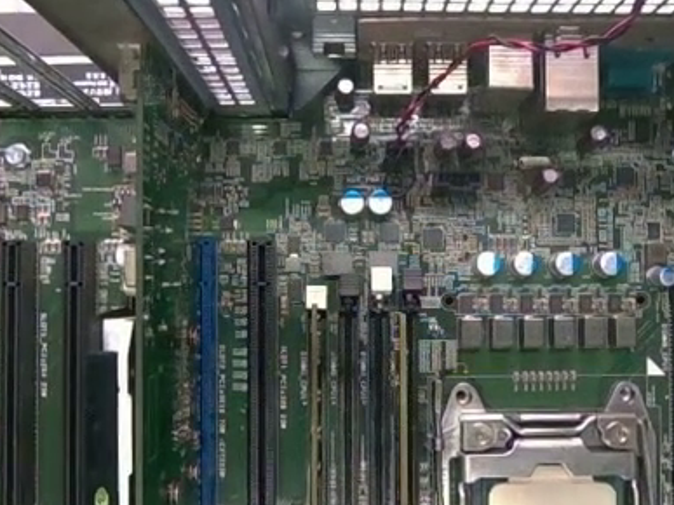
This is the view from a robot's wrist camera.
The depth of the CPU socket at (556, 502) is 222 millimeters.
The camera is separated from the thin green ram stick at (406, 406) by 228 millimeters.
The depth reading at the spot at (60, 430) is 233 millimeters.
